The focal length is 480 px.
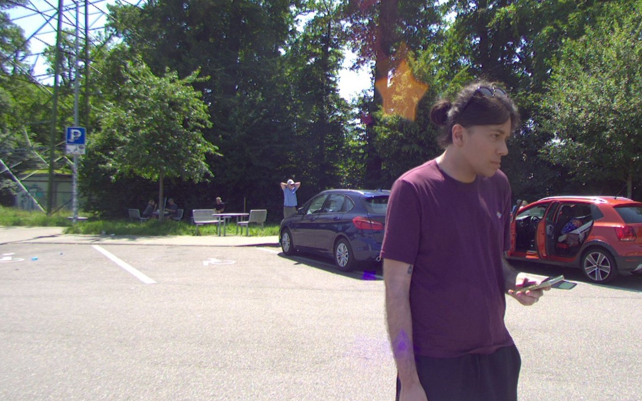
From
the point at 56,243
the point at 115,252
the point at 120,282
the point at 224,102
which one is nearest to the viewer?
the point at 120,282

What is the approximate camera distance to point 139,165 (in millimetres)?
18665

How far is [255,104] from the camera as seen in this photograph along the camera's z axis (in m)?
28.6

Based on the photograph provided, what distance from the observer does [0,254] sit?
1198 centimetres

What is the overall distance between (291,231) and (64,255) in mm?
5295

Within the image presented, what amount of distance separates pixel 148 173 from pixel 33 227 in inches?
189

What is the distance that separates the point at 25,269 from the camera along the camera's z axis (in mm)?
9740

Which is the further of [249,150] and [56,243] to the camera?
[249,150]

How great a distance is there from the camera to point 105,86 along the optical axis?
29365 mm

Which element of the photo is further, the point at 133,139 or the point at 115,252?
the point at 133,139

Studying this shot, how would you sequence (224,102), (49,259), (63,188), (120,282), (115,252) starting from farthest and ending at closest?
(63,188) → (224,102) → (115,252) → (49,259) → (120,282)

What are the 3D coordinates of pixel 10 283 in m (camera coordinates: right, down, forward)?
(-5.00, 1.29, 8.29)

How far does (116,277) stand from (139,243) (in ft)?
19.0

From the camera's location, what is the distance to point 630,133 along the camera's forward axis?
1588cm

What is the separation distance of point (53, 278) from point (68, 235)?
28.9 ft

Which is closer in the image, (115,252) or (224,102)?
(115,252)

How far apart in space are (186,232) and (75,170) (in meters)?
17.8

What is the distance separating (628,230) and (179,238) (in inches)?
496

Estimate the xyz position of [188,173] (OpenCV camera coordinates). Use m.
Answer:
(-5.12, -1.03, 19.17)

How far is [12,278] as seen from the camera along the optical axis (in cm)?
872

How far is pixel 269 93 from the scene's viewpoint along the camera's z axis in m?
30.5

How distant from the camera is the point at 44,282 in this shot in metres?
8.33

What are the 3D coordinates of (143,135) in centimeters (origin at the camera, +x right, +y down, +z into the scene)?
(-669, -239, 1890)
